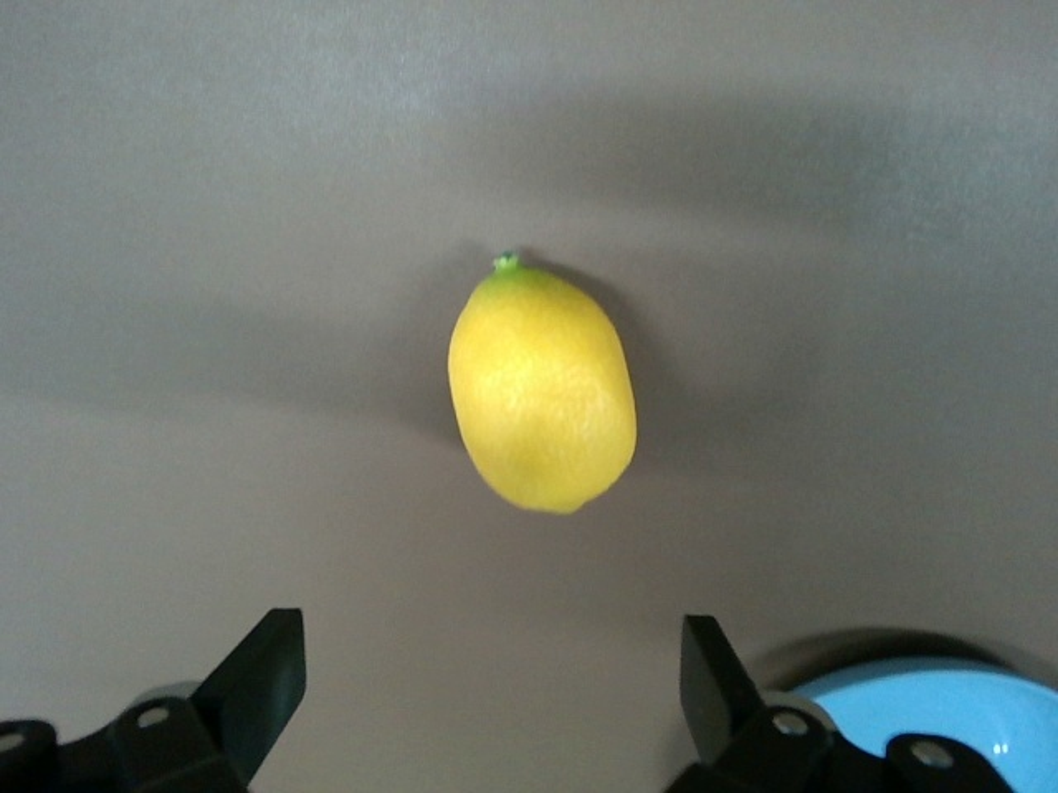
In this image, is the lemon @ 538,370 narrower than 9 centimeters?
yep

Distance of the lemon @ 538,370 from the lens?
20.3 centimeters

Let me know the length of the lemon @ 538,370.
9.3 centimeters

